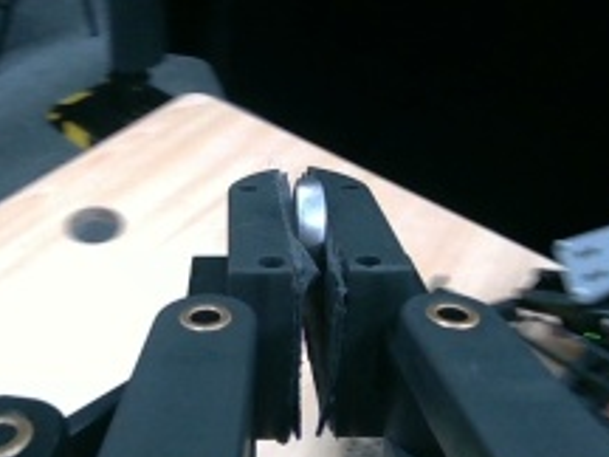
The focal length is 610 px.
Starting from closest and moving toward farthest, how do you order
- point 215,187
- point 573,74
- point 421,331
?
point 421,331, point 215,187, point 573,74

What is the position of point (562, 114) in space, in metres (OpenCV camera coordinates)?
(0.498, -0.221, 1.234)

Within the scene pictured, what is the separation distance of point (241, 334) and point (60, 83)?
2.055m

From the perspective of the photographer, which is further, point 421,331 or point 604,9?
point 604,9

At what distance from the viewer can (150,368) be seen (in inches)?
2.55

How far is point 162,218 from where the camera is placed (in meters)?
0.566

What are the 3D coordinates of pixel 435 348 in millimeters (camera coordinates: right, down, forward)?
(15, 14, 72)

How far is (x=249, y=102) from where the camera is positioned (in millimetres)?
1597

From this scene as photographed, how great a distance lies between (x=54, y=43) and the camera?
6.826 feet

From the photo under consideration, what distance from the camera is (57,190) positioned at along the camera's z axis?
571 millimetres

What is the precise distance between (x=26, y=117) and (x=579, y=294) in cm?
171.9

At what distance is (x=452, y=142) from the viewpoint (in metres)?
1.379

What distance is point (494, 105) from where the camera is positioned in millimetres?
1287

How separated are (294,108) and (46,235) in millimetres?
1079

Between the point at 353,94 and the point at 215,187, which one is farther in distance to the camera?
the point at 353,94

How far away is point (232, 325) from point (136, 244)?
485mm

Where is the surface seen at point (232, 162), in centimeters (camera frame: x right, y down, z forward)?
(-7.7, -7.0, 64.6)

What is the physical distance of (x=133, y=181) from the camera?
1.962ft

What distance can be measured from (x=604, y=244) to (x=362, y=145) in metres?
1.106

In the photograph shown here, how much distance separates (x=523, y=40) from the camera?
119.0 cm

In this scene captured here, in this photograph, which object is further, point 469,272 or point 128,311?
point 469,272

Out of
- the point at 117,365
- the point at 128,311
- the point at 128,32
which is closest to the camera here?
the point at 117,365

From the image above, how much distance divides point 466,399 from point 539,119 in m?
1.299
